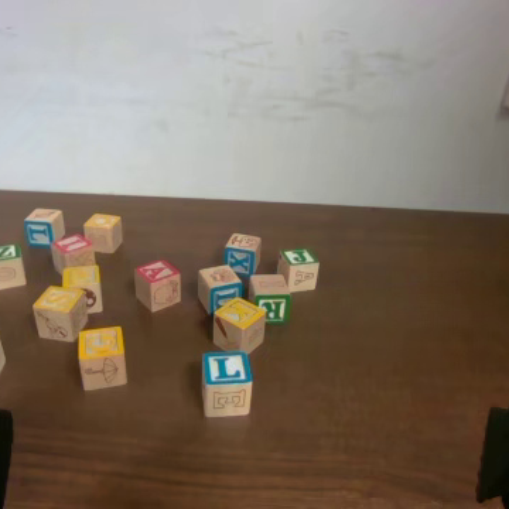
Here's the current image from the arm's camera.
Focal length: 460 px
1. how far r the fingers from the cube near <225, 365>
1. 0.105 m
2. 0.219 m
2.
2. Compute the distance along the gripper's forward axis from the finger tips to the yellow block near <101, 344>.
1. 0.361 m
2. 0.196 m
2.
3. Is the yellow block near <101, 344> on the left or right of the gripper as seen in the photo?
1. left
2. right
1.
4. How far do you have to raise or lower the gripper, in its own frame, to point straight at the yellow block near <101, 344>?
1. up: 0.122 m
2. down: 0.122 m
2.
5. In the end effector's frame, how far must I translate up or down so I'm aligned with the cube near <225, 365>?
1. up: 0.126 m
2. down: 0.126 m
2.
